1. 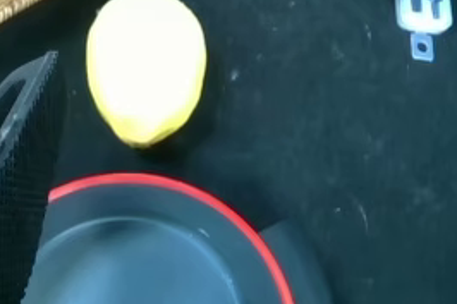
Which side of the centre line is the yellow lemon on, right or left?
Left.
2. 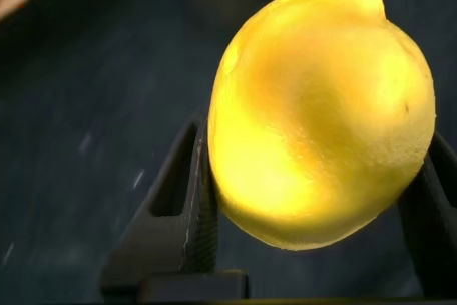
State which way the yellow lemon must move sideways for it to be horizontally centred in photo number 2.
Left.
